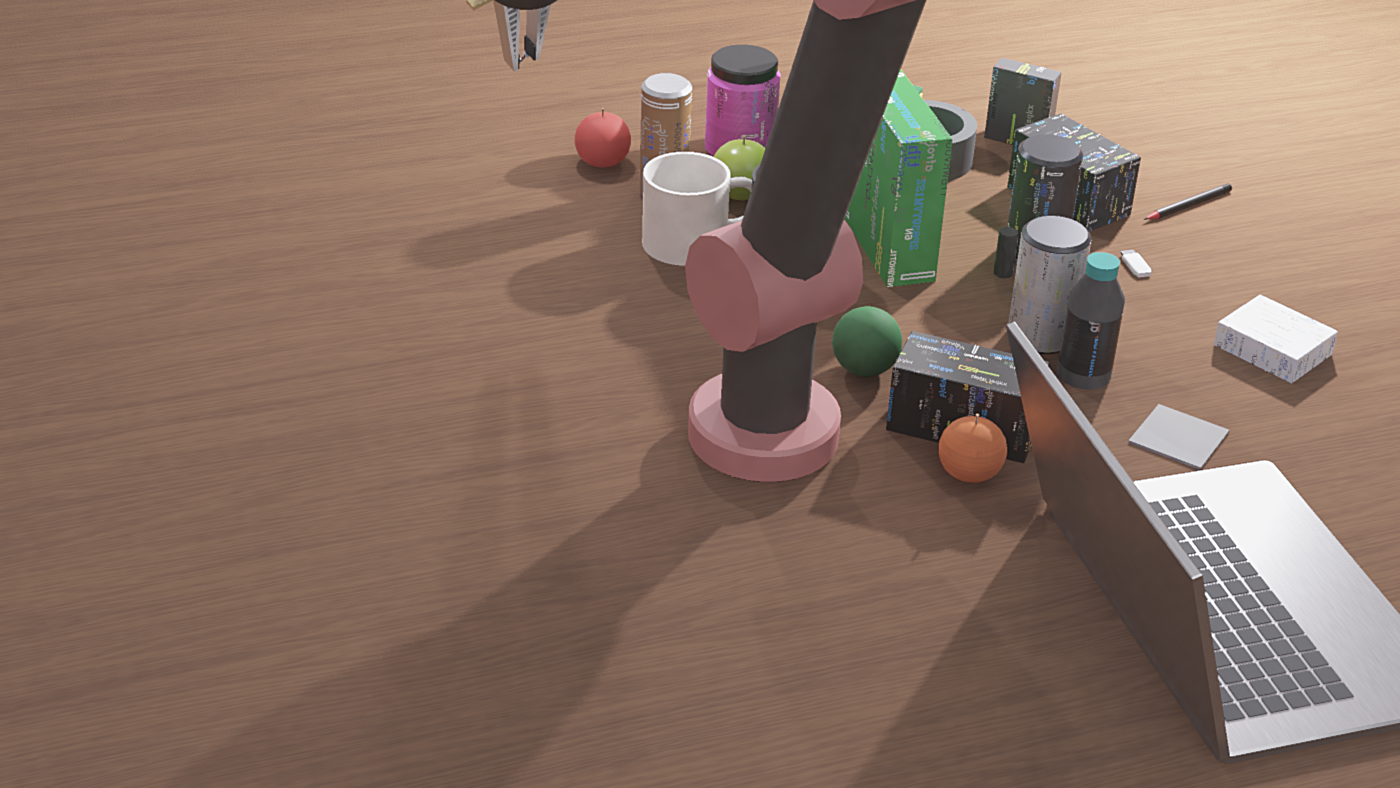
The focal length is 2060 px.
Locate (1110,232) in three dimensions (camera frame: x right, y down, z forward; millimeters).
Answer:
(440, -173, 2208)

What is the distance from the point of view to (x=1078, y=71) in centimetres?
252.1

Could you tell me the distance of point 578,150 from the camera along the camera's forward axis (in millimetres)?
2265

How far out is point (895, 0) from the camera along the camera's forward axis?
1.48 metres

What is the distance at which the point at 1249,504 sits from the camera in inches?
71.23

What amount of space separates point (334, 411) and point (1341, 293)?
1030 mm

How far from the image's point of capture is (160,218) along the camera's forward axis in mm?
2163

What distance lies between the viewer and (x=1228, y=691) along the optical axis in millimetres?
1614

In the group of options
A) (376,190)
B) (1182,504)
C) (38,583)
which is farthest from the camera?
(376,190)

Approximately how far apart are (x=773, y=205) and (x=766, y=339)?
13.1 centimetres

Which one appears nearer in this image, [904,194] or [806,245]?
[806,245]

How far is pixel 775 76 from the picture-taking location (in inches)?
89.07

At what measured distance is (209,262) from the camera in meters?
2.10

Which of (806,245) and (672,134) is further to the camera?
(672,134)

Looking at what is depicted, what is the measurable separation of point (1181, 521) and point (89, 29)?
4.874 feet

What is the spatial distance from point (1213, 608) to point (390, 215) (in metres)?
0.97

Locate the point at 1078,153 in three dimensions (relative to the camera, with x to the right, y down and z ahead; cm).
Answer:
(38.5, -24.5, 209.4)
